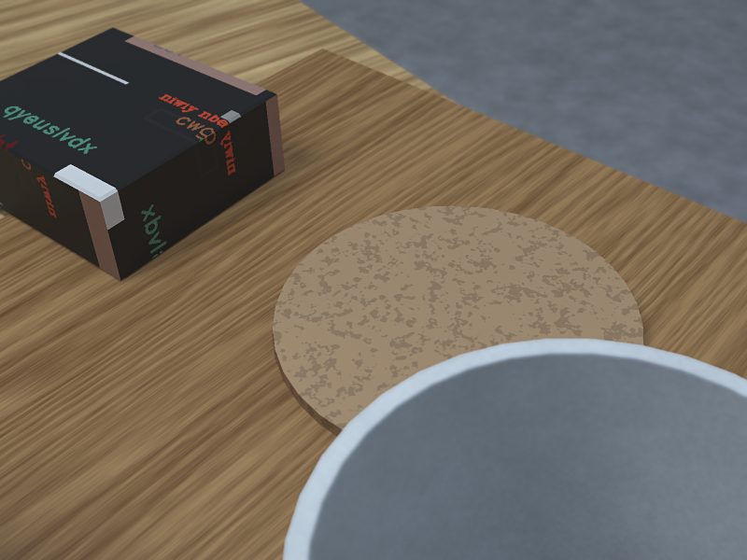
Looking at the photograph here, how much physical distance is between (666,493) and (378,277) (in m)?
0.14

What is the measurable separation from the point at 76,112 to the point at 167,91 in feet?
0.10

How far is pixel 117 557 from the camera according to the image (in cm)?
21.4

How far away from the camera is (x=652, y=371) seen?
0.455 ft

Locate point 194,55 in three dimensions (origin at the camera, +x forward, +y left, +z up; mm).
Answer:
(399, 75, 94)

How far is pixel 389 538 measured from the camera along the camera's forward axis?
143mm

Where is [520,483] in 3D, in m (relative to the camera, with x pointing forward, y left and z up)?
(0.154, -0.024, -0.033)

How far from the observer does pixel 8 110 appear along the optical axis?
0.30 m

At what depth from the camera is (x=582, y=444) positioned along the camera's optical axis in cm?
14.9

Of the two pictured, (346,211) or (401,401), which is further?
(346,211)

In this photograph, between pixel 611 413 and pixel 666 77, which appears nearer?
pixel 611 413

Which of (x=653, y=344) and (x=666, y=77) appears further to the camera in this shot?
(x=666, y=77)

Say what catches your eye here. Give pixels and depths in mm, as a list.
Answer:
- box (130, 147): 285 mm

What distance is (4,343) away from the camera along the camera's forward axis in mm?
267

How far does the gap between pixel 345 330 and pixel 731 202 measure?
59.03 inches

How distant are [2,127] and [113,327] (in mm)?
78

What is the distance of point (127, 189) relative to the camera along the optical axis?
0.27 m

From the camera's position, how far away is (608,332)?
0.849 ft
